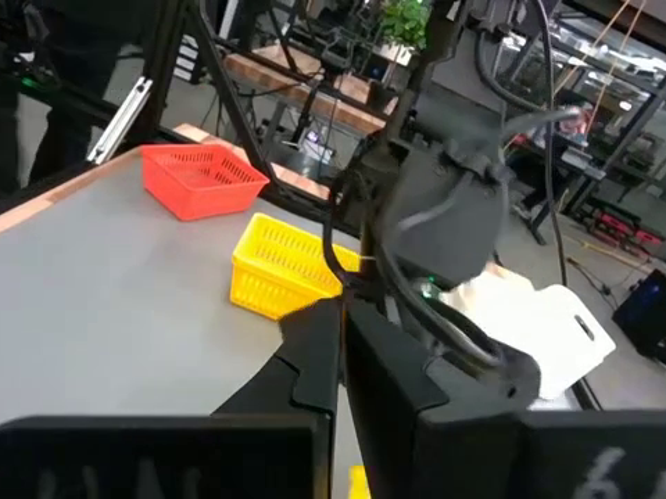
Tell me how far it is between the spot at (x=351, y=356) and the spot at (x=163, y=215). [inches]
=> Around 20.6 inches
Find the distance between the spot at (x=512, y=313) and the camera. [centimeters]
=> Around 51.6 centimeters
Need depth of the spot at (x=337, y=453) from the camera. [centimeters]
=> Around 37.6 centimeters
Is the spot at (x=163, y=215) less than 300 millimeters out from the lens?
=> No
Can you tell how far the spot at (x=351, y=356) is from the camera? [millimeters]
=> Around 94 millimeters
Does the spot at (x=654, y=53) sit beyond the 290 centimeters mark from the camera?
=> Yes
